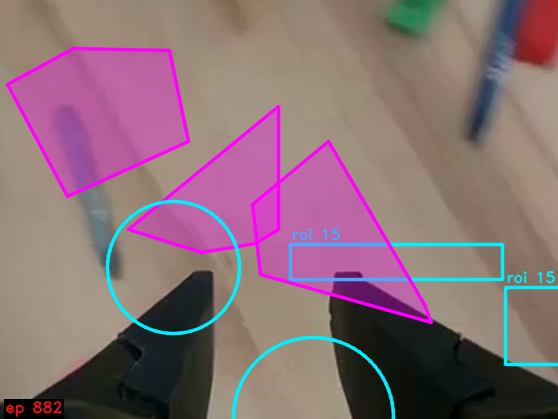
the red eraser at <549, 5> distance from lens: 9.8 in.
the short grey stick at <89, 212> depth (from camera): 9.9 in.
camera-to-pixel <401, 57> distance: 10.0 in.
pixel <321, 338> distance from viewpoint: 9.8 in.
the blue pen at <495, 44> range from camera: 9.9 in.
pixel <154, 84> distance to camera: 10.0 in.
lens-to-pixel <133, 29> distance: 10.1 in.
